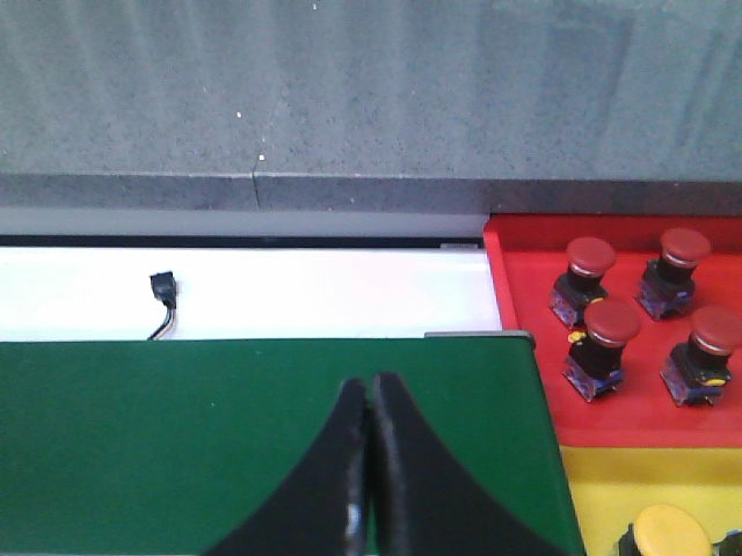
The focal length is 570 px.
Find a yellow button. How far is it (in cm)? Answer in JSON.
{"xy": [666, 532], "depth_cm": 30.2}
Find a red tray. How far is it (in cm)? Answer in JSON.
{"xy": [640, 416], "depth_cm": 43.7}
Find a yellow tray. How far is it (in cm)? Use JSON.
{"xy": [615, 481], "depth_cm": 39.9}
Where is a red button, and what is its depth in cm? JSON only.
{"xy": [591, 255], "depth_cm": 46.3}
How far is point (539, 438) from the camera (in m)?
0.35
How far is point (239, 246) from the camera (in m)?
0.60
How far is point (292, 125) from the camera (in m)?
0.59
